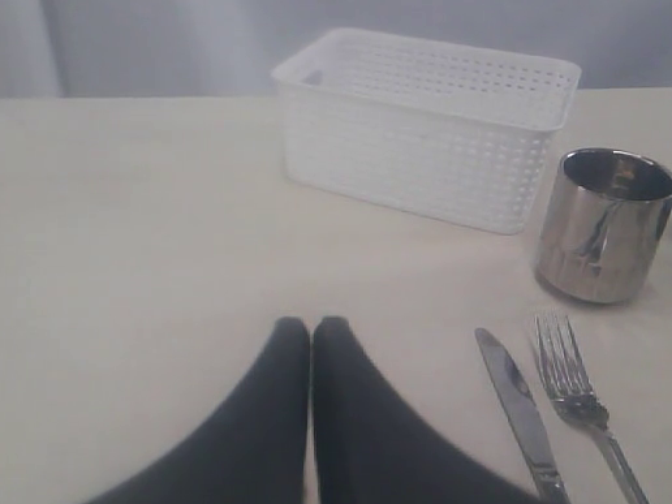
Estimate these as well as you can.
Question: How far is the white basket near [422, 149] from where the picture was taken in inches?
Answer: 18.0

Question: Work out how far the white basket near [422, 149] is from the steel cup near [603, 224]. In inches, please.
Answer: 5.2

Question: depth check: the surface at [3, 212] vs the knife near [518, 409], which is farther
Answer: surface at [3, 212]

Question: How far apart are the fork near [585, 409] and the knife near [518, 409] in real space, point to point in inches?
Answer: 1.4

